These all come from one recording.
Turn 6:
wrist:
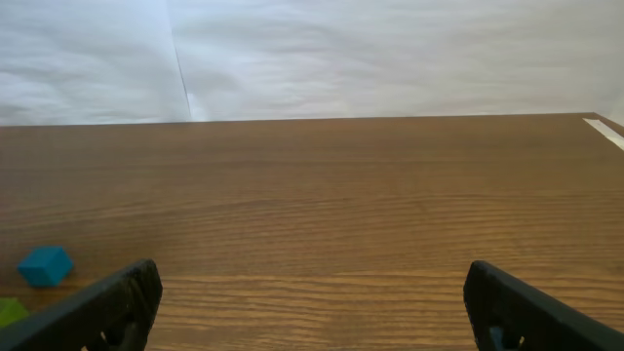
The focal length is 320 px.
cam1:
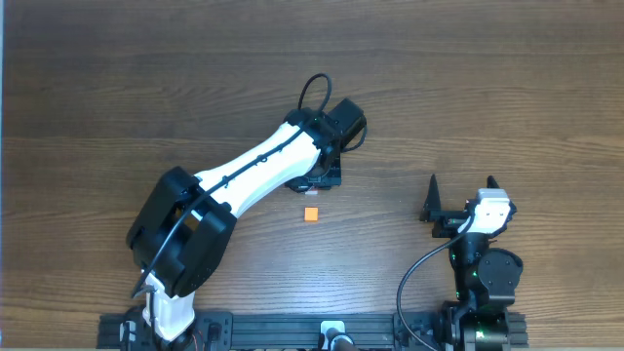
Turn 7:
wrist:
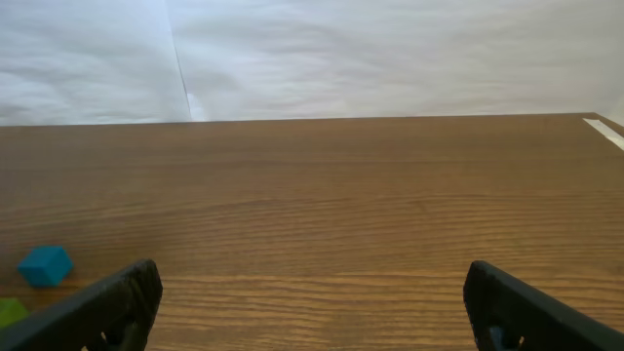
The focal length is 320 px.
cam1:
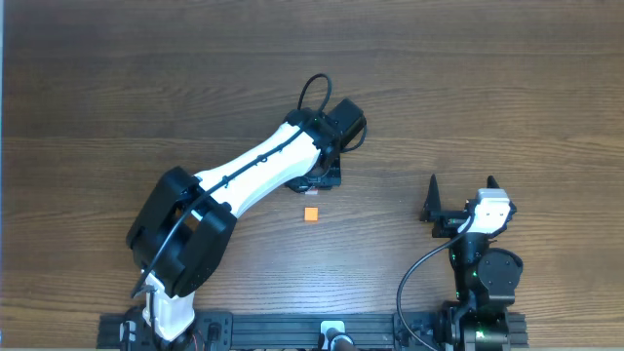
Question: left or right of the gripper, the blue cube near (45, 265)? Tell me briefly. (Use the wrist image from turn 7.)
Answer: I'm going with left.

